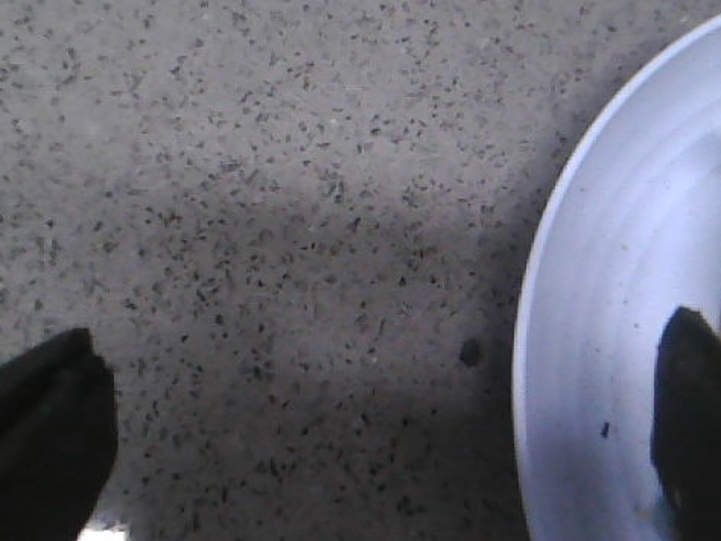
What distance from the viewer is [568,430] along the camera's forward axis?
174 millimetres

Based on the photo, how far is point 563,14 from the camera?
214mm

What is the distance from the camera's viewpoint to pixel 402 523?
18.3 cm

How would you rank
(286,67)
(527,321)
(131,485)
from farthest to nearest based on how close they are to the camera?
(286,67) > (131,485) > (527,321)

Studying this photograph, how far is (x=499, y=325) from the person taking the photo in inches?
7.62

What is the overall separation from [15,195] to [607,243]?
15.3 centimetres

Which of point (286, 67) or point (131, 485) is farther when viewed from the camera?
point (286, 67)

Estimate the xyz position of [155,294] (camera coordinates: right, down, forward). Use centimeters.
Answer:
(-5.2, 0.6, 19.3)

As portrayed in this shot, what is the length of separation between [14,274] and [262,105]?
7.6 cm

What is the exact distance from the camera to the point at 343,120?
0.205 metres

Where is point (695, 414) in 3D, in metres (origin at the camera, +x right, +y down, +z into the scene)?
(0.041, 0.017, 0.090)

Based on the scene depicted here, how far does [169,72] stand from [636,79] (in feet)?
0.405

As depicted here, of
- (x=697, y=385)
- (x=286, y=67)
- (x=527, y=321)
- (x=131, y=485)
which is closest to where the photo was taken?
(x=697, y=385)

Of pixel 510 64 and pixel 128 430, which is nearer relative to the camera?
pixel 128 430

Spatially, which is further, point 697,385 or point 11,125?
point 11,125

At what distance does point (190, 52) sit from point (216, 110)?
0.062 ft

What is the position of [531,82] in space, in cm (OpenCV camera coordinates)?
(4.9, -5.4, 20.9)

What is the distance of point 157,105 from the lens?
20.5cm

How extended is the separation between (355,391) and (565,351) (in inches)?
2.07

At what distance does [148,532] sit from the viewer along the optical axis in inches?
7.14

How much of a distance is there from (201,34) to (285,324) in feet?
0.282

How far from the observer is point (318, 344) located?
191mm

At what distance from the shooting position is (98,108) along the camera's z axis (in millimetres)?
204
